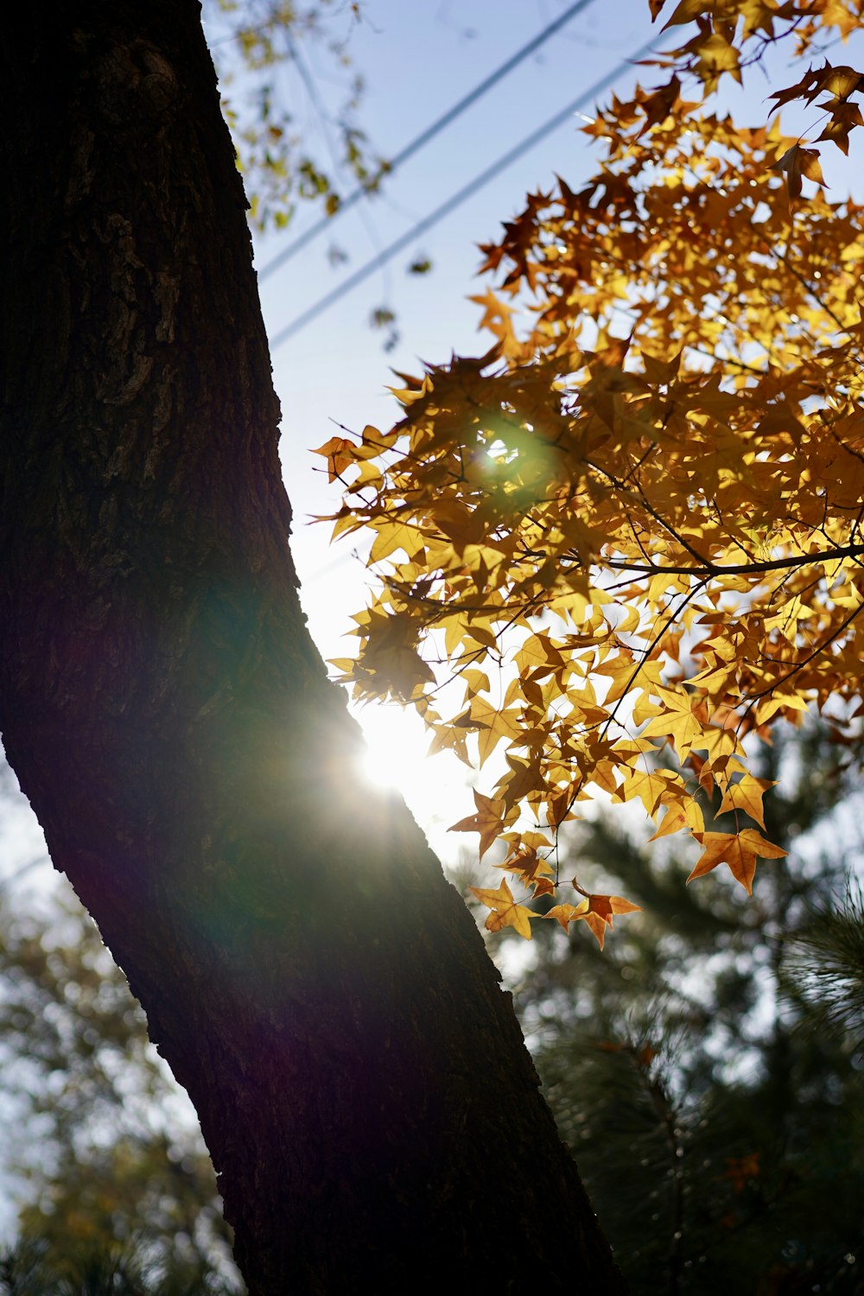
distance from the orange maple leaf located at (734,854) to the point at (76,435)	62.4 cm.
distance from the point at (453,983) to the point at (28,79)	77.0 cm.
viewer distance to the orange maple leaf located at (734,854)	83.5 cm.
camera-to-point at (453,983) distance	68.3 cm.
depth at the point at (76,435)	71.4 cm.
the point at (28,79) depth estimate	78.1 cm.
